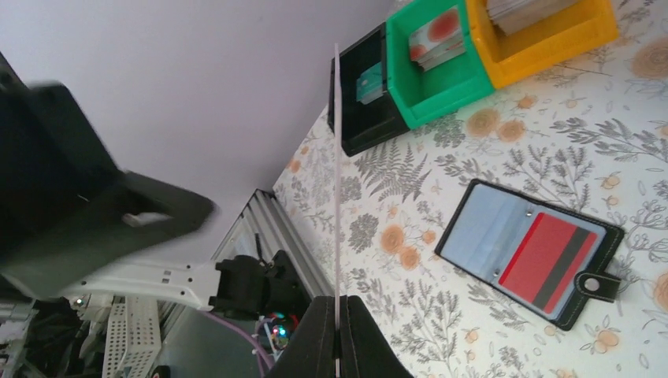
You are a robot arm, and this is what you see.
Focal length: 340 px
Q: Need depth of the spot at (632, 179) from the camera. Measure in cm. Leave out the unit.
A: 30.4
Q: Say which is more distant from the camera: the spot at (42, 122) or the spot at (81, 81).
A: spot at (81, 81)
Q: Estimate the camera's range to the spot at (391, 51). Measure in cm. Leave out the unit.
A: 49.0
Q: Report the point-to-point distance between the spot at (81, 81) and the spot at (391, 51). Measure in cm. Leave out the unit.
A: 49.9
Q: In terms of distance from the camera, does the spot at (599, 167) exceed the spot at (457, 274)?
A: no
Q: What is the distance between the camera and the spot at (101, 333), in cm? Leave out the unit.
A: 126.0
